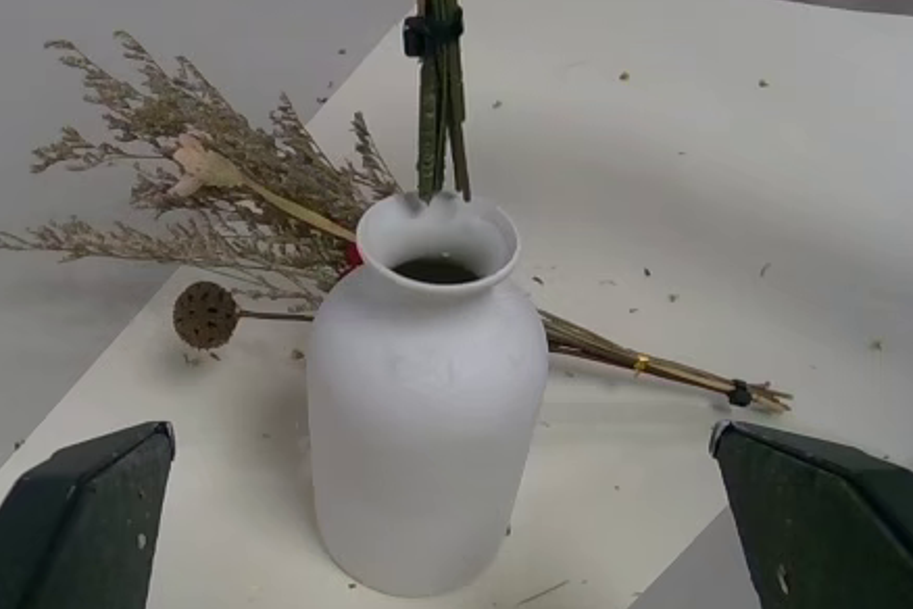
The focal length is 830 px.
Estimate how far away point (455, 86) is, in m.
0.204
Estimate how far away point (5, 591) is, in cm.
6.4
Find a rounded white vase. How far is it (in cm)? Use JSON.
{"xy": [430, 349], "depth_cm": 21.9}
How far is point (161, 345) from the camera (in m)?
0.378
